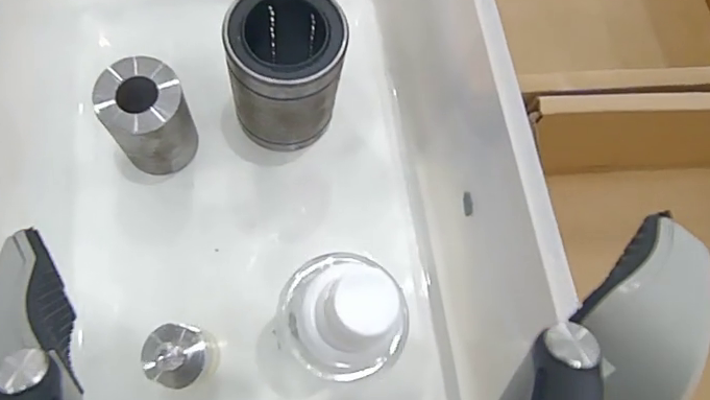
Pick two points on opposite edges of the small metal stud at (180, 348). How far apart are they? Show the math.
True size ≈ 2.3 cm
Edge pixels: (173, 388), (185, 325)
Size in the image = √((185 - 173)² + (388 - 325)²) = 64 px
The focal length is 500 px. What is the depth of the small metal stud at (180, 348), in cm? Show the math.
Distance from the camera = focal length × true size / size in the image = 500 × 2.3 / 64 = 18.0 cm
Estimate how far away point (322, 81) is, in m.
0.203
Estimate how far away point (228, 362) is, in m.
0.232
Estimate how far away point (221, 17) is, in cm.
28.5
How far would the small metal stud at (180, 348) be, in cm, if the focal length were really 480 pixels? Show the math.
Distance from the camera = focal length × true size / size in the image = 480 × 2.3 / 64 = 17.2 cm
